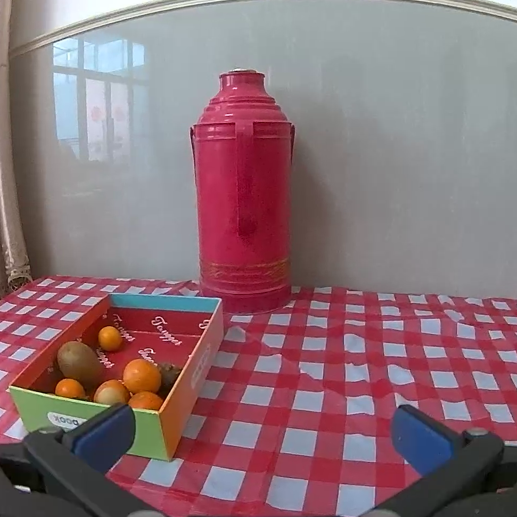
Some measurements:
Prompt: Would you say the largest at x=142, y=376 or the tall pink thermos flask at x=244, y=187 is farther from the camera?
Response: the tall pink thermos flask

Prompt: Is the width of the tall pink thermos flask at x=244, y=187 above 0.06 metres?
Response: yep

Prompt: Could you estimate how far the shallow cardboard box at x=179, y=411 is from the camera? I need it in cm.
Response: around 35.2 centimetres

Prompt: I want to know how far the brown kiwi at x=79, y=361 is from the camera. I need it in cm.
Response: around 39.2 centimetres

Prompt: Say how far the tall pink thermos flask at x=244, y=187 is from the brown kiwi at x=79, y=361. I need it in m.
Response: around 0.303 metres

